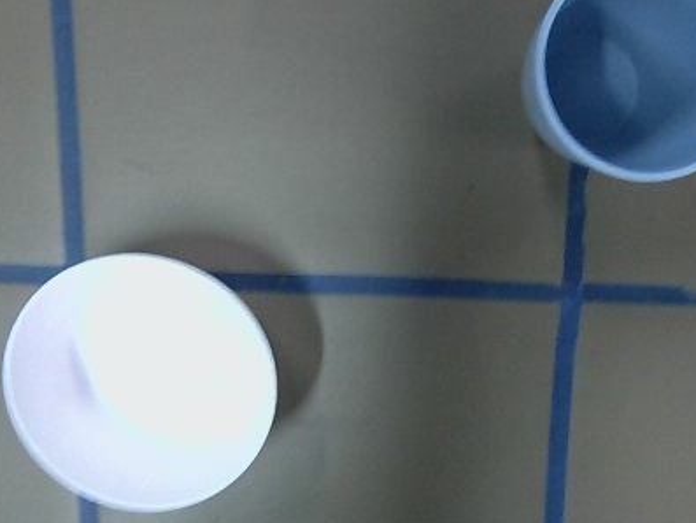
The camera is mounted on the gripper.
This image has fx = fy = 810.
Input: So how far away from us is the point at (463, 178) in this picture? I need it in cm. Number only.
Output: 40.6
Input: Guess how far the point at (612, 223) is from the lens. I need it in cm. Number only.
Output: 40.2
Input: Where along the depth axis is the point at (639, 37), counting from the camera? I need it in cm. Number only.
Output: 37.4
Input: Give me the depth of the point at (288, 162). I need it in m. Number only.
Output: 0.414
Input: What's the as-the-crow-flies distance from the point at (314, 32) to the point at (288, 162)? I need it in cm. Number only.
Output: 6.4
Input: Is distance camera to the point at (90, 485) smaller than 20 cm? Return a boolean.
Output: false
